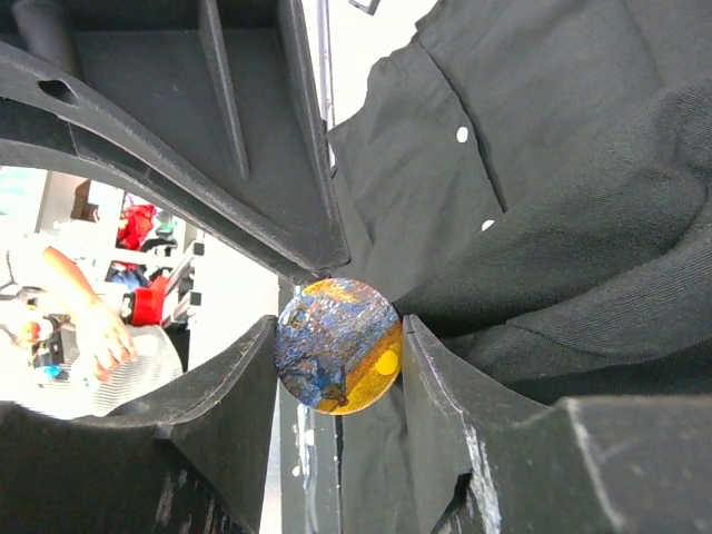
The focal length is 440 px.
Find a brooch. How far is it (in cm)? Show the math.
Position in the image: (337, 347)
Endpoints: (334, 414), (343, 278)
Size in the image = sqrt((343 - 334)^2 + (414 - 278)^2) = 136 px
Physical size ≈ 4.3 cm
Distance = focal length * physical size / size in the image = 440 * 4.3 / 136 = 13.9 cm
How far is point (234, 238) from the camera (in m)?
0.139
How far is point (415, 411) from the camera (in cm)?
11.6
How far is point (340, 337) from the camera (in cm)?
13.7
